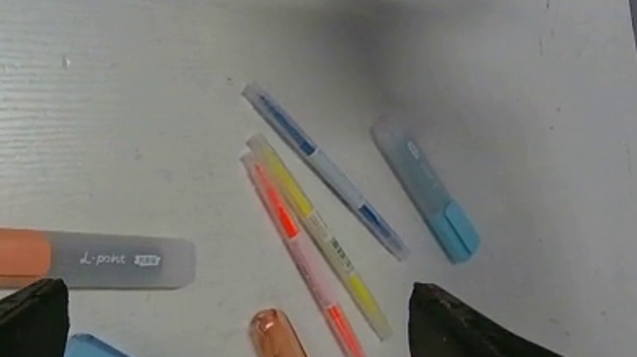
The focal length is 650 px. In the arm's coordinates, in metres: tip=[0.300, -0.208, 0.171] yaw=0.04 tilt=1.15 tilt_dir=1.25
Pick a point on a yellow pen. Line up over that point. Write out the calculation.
Yellow pen: at (267, 156)
Where the gripper would land: (15, 303)
Offset right in the picture ≈ 0.126 m
Offset up in the picture ≈ 0.082 m
Picture right, in the arm's axes = (cos(yaw), sin(yaw)) = (cos(0.04), sin(0.04)) = (0.999, 0.040)
Picture up, in the arm's axes = (-sin(yaw), cos(yaw)) = (-0.040, 0.999)
Move = offset right × picture right + offset up × picture up = 0.126 × (0.999, 0.040) + 0.082 × (-0.040, 0.999) = (0.123, 0.087) m
New position = tip + move = (0.300, -0.208) + (0.123, 0.087) = (0.423, -0.121) m
Length of the move = √(0.123² + 0.087²) = 0.151 m
Lined up before moving (within 0.02 m)? 0.151 ≥ 0.02, so no
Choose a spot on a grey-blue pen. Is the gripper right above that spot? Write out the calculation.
Grey-blue pen: at (264, 103)
Where the gripper would land: (15, 303)
Offset right in the picture ≈ 0.125 m
Offset up in the picture ≈ 0.111 m
Picture right, in the arm's axes = (cos(yaw), sin(yaw)) = (cos(0.04), sin(0.04)) = (0.999, 0.040)
Picture up, in the arm's axes = (-sin(yaw), cos(yaw)) = (-0.040, 0.999)
Move = offset right × picture right + offset up × picture up = 0.125 × (0.999, 0.040) + 0.111 × (-0.040, 0.999) = (0.120, 0.116) m
New position = tip + move = (0.300, -0.208) + (0.120, 0.116) = (0.420, -0.092) m
Length of the move = √(0.120² + 0.116²) = 0.167 m
Lined up (within 0.02 m)? 0.167 ≥ 0.02, so no
